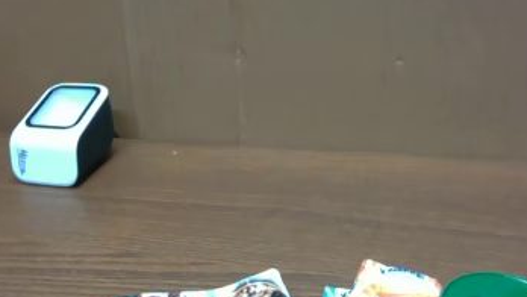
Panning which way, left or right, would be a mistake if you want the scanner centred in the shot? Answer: right
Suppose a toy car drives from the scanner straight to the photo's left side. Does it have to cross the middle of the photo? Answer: no
